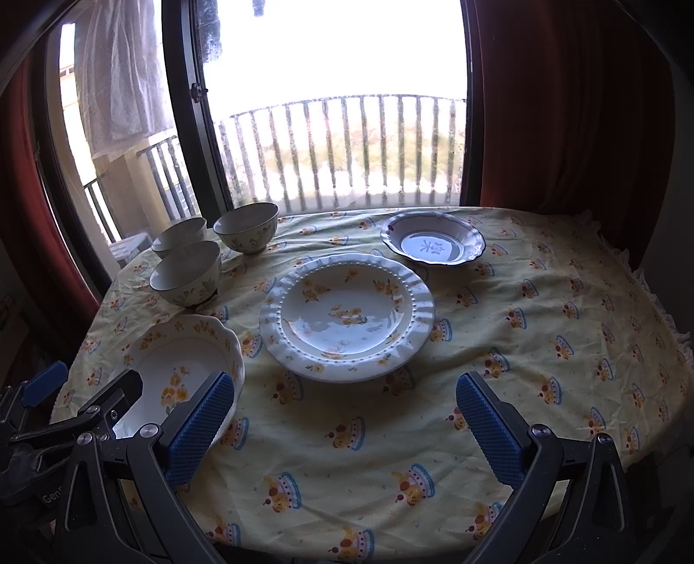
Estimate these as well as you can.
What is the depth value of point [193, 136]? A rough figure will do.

536 mm

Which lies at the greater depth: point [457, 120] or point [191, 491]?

Point [457, 120]

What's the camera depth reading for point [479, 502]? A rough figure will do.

162 mm

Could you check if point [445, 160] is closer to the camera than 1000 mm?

Yes

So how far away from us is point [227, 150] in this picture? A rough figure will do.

646 mm

